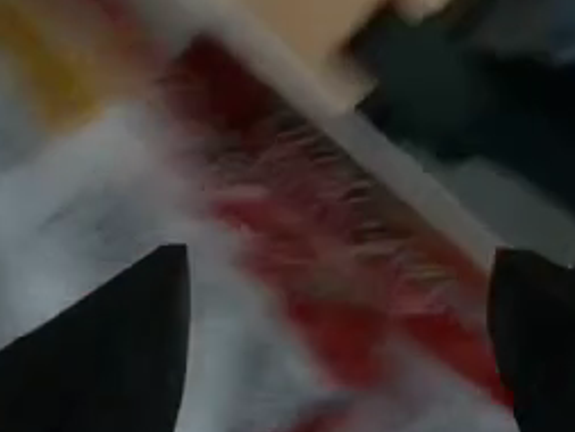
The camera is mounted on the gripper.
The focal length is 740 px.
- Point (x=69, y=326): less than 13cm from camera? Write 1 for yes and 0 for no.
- 1
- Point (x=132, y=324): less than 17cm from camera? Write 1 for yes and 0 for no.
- 1
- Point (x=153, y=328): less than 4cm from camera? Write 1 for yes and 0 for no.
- 0
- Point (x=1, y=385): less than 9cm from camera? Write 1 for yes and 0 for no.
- 1
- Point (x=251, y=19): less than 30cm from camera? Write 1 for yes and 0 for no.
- 1
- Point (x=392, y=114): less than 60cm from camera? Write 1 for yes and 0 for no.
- 1
